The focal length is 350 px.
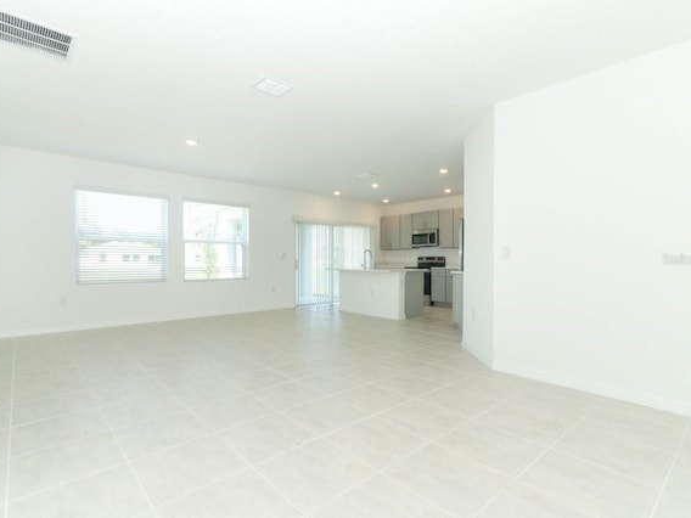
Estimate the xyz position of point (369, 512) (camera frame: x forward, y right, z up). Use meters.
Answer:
(1.53, 0.10, -1.09)

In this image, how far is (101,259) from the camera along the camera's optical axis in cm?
548

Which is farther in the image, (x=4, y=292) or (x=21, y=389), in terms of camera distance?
(x=4, y=292)

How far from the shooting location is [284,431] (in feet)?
7.40

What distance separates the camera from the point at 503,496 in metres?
1.67

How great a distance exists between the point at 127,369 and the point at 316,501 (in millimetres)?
2775

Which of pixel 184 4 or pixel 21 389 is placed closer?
pixel 184 4

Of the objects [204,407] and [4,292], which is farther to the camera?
[4,292]

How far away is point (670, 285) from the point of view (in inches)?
105

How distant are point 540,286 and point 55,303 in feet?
20.6

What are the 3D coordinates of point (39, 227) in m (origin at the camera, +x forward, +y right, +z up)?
(4.92, -4.39, 0.45)

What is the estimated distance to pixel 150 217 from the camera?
5978 millimetres

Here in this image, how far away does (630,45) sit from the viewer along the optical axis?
2610 mm

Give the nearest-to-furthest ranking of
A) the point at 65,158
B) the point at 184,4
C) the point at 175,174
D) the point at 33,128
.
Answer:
the point at 184,4
the point at 33,128
the point at 65,158
the point at 175,174

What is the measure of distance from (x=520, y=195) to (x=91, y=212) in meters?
5.96

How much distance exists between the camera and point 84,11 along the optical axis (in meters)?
2.13

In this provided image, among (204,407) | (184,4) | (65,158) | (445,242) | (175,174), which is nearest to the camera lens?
(184,4)

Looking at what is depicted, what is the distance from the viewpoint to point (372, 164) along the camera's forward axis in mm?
5775

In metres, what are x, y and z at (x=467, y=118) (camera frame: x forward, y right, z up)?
(3.89, 1.32, 1.52)

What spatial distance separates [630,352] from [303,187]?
614 cm

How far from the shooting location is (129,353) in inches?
158

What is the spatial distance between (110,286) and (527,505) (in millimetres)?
6073

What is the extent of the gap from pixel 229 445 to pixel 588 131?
3.56m
